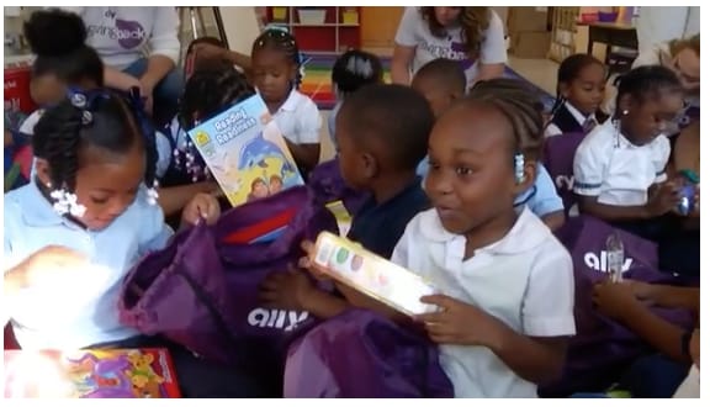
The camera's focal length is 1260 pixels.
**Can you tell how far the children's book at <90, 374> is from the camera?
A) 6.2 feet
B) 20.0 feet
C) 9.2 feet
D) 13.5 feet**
A

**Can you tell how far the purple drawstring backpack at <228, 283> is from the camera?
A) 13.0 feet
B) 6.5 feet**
B

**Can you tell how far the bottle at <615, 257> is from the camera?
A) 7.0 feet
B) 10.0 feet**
A

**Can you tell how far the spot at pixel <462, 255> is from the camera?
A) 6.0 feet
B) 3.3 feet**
A

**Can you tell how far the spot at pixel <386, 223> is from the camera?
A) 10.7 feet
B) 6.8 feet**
B

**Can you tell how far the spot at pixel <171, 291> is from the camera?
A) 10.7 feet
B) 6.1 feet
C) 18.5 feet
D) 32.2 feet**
B

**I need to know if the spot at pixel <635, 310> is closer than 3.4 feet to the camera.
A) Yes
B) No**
B

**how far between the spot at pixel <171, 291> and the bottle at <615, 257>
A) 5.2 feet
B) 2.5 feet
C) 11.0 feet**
B

